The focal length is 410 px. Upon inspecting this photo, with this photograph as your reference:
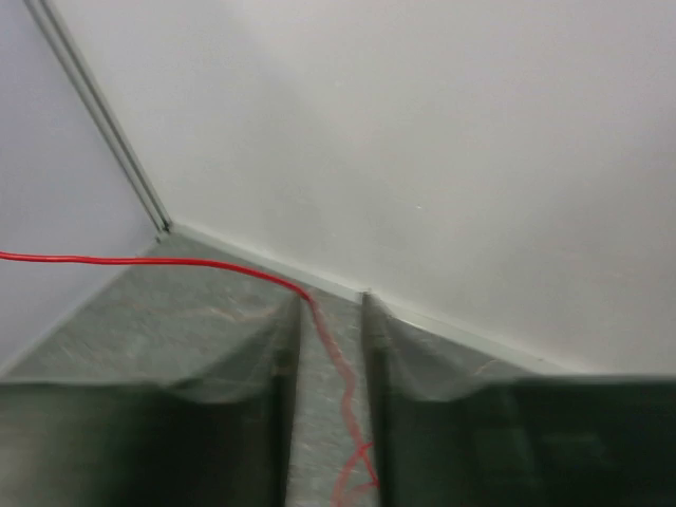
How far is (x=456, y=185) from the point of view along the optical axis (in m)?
0.461

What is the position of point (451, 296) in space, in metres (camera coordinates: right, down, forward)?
(0.164, 0.060, 0.587)

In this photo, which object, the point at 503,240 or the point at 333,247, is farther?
the point at 333,247

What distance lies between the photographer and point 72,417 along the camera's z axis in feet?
0.104

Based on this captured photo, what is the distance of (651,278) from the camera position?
409 mm

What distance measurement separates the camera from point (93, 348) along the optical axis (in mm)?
684

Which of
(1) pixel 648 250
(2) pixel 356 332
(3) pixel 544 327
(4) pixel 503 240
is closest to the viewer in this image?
(2) pixel 356 332

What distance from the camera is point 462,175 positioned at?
45.1cm

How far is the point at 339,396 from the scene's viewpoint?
1.824 ft

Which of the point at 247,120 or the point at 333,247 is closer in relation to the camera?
the point at 247,120

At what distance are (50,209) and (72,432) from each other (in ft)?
2.836

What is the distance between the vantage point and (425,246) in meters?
0.551

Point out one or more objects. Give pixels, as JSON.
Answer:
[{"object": "red wire", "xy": [157, 262]}]

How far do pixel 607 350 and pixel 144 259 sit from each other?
79.5 centimetres

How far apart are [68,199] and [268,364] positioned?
0.833m

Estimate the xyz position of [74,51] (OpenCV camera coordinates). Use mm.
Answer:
(-432, -335, 674)

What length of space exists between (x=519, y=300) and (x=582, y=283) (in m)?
0.084

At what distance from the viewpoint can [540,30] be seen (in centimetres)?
32.4
